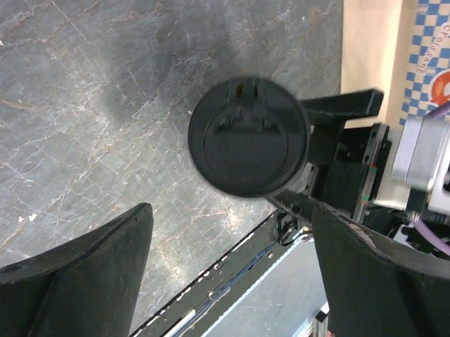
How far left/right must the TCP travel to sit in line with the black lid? Looks like 0.012 metres right.
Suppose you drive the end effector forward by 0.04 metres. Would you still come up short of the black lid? yes
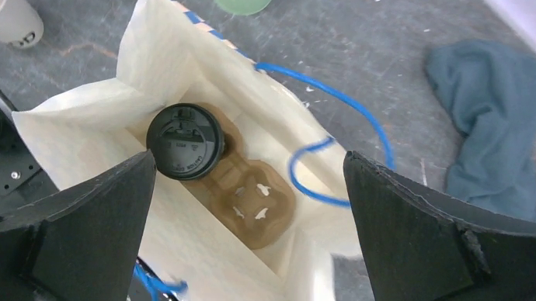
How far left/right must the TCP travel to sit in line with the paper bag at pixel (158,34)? Looks like 0.073 metres left.
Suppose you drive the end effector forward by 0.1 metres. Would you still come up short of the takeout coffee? yes
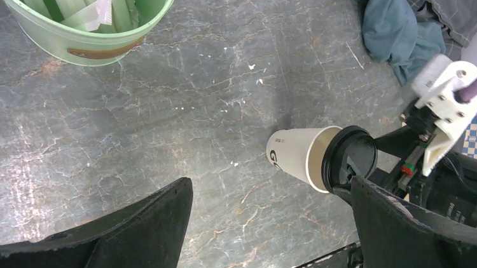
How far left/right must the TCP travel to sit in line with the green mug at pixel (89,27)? Looks like 0.109 metres left.
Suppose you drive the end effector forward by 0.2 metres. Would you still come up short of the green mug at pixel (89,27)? no
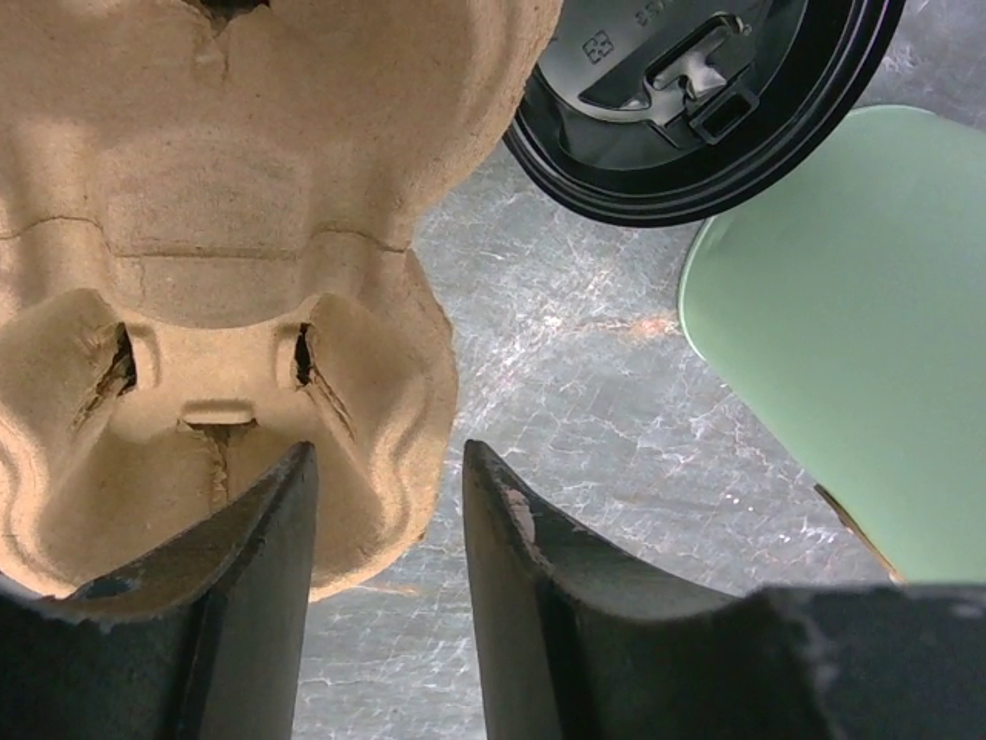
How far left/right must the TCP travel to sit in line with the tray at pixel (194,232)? Looks like 0.032 metres left.
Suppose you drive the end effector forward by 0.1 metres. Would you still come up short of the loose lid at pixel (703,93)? no
